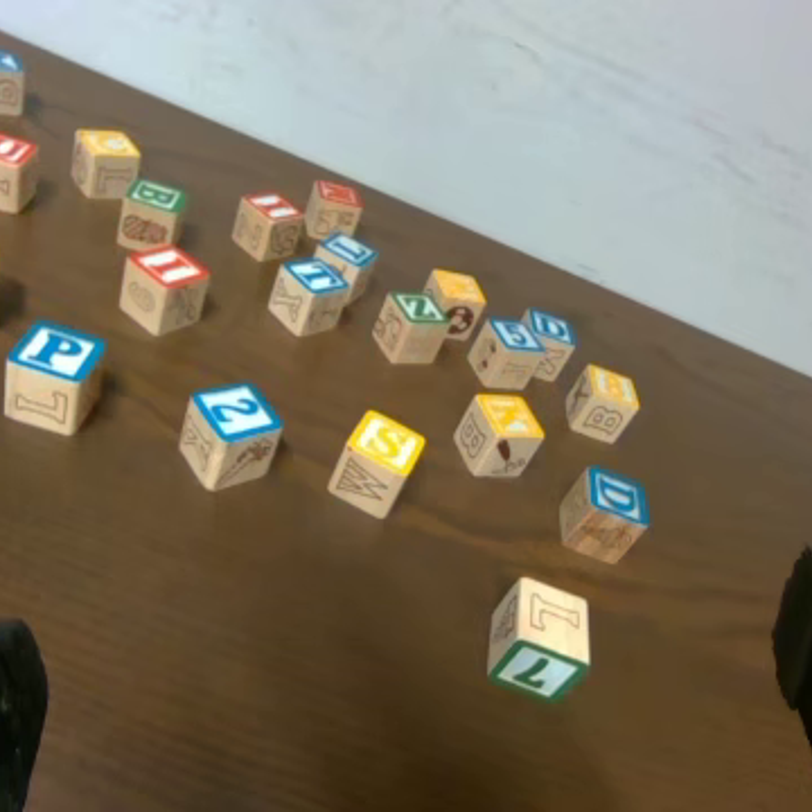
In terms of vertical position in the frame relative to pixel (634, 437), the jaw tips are further down.
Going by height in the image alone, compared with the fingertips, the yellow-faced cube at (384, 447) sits higher.
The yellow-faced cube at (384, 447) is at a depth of 32 centimetres.
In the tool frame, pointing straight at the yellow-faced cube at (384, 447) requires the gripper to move down.
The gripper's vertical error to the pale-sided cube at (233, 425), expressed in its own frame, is 6 centimetres down.
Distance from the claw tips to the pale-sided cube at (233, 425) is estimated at 21 centimetres.
